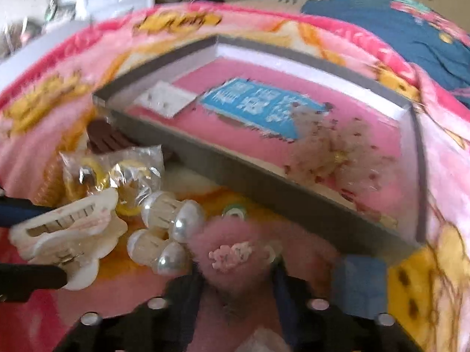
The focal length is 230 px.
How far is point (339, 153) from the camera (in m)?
0.150
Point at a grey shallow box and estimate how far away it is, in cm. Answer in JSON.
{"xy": [317, 210], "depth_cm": 12.5}
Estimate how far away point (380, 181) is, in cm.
12.6
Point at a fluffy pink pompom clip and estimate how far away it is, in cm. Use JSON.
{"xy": [230, 252], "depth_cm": 10.7}
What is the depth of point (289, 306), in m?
0.078
